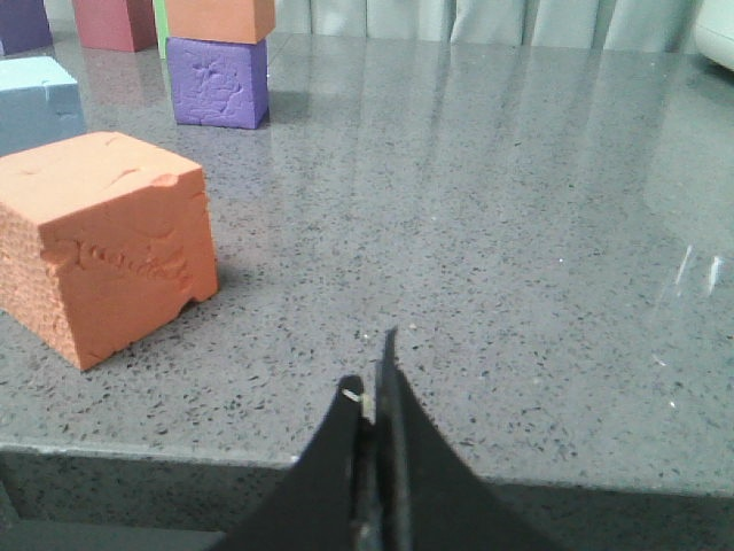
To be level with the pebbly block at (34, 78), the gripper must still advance 8.4 inches.
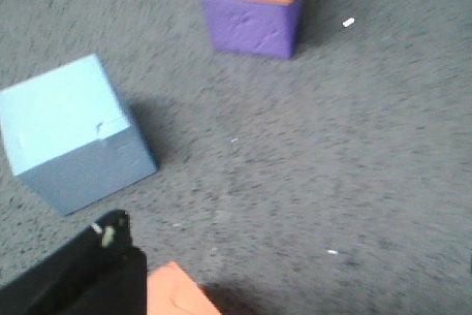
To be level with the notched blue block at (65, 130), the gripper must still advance 6.2 inches.
